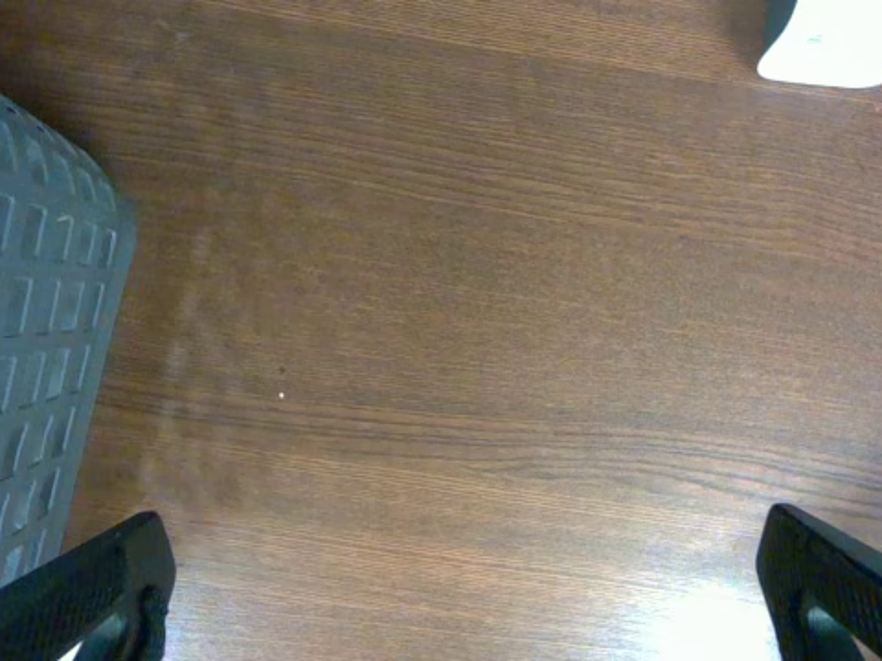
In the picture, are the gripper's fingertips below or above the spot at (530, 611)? above
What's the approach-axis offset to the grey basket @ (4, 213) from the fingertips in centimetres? approximately 17.1 cm
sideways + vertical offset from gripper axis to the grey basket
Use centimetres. left 19.4 cm, up 0.8 cm
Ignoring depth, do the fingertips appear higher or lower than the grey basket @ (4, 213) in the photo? lower
